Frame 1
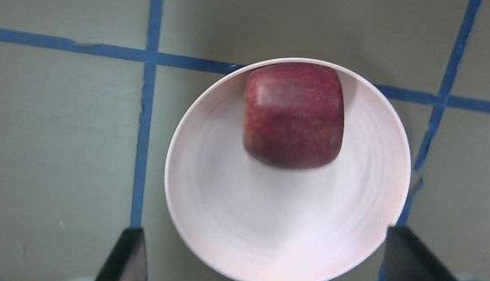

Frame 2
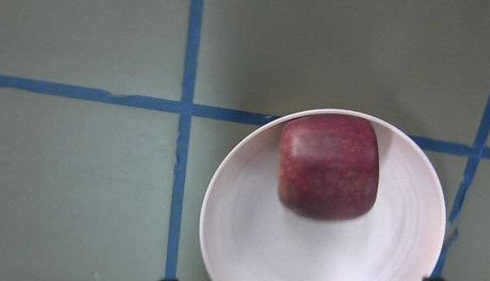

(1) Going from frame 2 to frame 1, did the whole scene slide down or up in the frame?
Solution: up
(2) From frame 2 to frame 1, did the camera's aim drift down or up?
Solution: down
